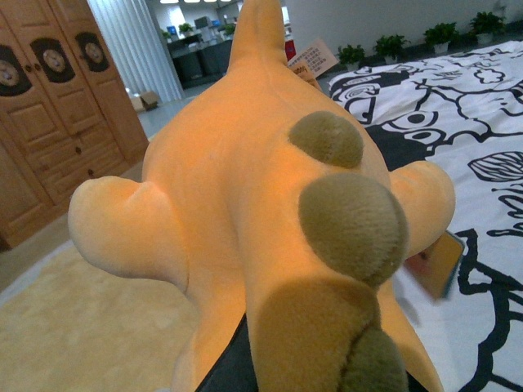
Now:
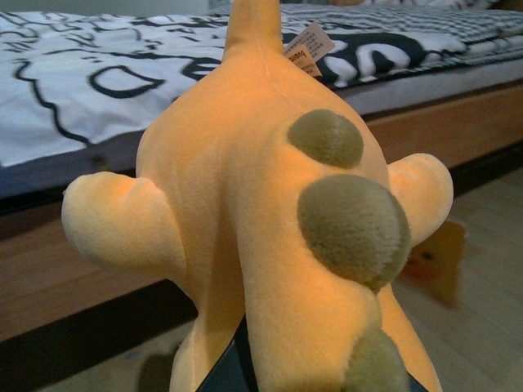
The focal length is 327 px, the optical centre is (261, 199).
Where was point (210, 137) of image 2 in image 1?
moved
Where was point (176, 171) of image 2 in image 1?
moved
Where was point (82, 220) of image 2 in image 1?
moved
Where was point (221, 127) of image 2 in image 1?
moved
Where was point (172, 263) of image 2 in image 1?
moved
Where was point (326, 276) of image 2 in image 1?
moved
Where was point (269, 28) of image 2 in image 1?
moved
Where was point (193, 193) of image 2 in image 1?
moved
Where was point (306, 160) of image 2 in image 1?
moved
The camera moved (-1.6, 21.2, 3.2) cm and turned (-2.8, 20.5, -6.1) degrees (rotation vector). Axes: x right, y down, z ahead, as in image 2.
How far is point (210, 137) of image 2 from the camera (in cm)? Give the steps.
In image 1: it moved, so can't triangulate
Depth ≈ 11.1 cm
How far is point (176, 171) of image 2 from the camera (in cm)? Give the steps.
In image 1: it moved, so can't triangulate
Depth ≈ 11.7 cm
